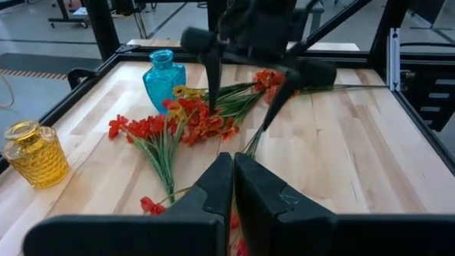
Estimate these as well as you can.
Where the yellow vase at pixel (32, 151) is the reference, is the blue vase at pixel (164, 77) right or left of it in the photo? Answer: right
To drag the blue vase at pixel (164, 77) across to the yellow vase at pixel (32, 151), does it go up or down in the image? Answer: down
